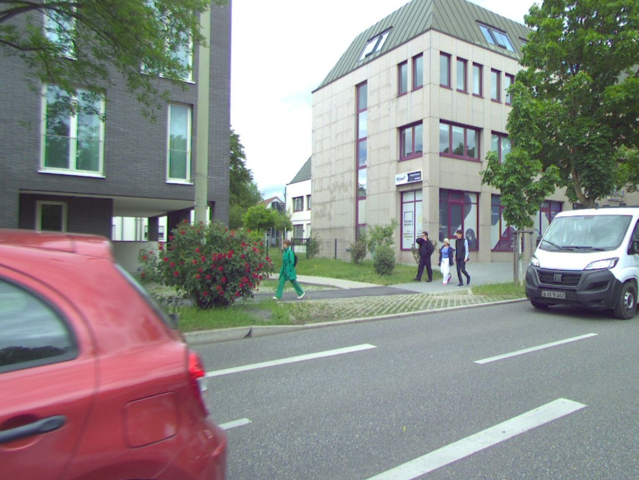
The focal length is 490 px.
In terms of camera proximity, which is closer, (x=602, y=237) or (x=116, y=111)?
(x=602, y=237)

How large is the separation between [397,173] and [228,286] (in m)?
18.0

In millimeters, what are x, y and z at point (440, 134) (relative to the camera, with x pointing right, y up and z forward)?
(5878, 4931, 23402)

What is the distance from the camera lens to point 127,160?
1677 cm

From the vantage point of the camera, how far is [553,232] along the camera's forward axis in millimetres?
10519

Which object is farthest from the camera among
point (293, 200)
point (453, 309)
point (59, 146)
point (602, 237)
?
point (293, 200)

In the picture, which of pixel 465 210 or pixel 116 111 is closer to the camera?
pixel 116 111

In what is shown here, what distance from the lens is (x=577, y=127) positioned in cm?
1665

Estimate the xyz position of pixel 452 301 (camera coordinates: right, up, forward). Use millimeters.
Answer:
(2988, -1342, 10815)

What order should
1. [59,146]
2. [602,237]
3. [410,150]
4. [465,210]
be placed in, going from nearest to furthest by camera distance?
[602,237]
[59,146]
[465,210]
[410,150]

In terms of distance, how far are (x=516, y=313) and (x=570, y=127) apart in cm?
1047

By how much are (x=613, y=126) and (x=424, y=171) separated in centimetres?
873

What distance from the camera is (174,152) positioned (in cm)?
1775

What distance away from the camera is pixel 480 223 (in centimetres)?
2513

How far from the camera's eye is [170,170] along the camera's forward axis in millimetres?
17635

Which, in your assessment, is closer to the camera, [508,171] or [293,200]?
[508,171]

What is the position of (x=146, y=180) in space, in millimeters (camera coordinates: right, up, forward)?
(-5645, 1877, 17013)

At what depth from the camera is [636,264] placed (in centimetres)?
894

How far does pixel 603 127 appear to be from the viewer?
16.4m

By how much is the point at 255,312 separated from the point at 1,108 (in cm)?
1145

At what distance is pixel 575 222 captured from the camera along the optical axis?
11.1 metres

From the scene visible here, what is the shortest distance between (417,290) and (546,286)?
17.8 ft

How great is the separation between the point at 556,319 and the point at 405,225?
17.1 metres
